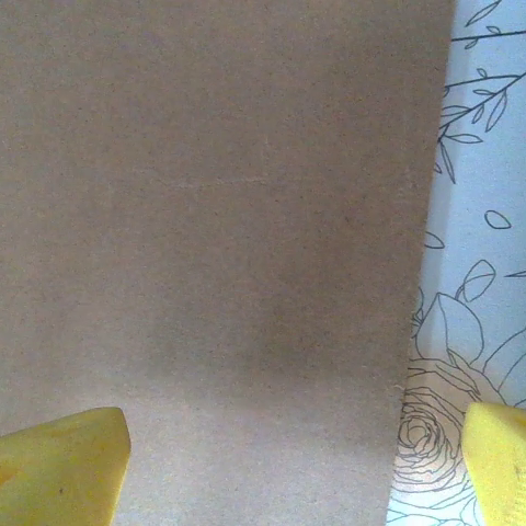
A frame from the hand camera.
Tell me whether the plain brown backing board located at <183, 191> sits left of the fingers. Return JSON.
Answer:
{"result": true}
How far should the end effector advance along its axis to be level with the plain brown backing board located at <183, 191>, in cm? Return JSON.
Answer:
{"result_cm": 3.7}
